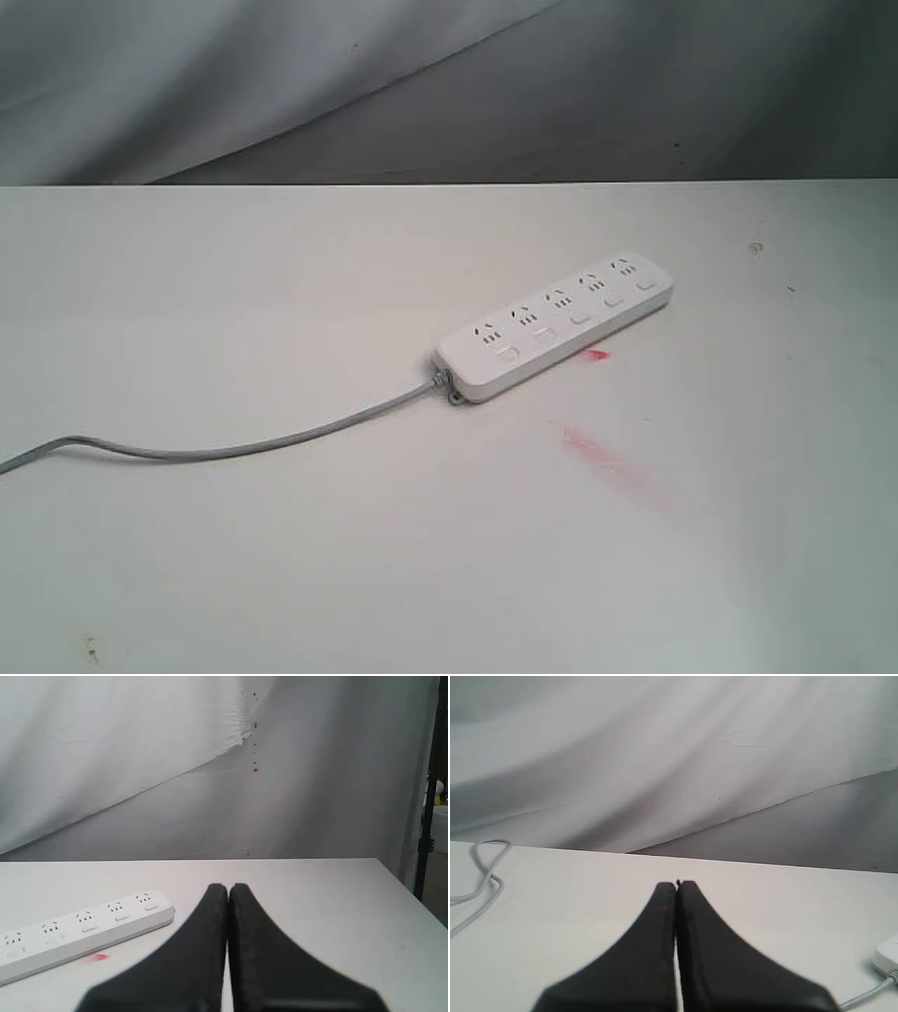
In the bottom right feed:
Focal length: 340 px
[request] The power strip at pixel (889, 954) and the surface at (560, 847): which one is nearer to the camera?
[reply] the power strip at pixel (889, 954)
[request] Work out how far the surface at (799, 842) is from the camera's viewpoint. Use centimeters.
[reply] 116.9 cm
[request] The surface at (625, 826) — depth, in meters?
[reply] 1.099 m
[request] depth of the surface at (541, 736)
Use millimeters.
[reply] 995 mm
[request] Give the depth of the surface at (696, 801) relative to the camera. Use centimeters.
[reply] 107.7 cm
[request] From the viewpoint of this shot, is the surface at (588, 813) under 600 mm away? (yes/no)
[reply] no
